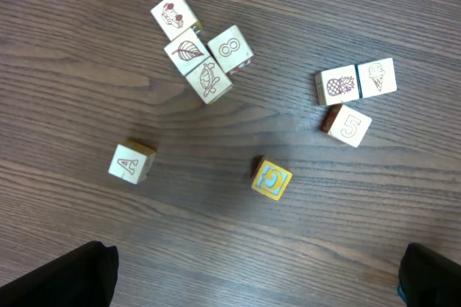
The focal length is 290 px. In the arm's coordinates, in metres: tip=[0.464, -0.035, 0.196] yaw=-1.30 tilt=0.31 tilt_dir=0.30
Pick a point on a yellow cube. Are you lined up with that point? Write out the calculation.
Yellow cube: pixel (273, 176)
Where the gripper would land: (248, 162)
Offset right in the picture ~ 0.024 m
Offset up in the picture ~ -0.009 m
Picture right, in the arm's axes = (cos(yaw), sin(yaw)) = (cos(-1.30), sin(-1.30)) = (0.267, -0.964)
Picture up, in the arm's axes = (-sin(yaw), cos(yaw)) = (0.964, 0.267)
Move = offset right * picture right + offset up * picture up = 0.024 * (0.267, -0.964) + (-0.009) * (0.964, 0.267) = (-0.002, -0.026) m
Target = tip + move = (0.464, -0.035) + (-0.002, -0.026) = (0.462, -0.061) m
Length of the move = sqrt((-0.002)**2 + (-0.026)**2) = 0.026 m
Lined up (within 0.02 m)? 0.026 >= 0.02, so no
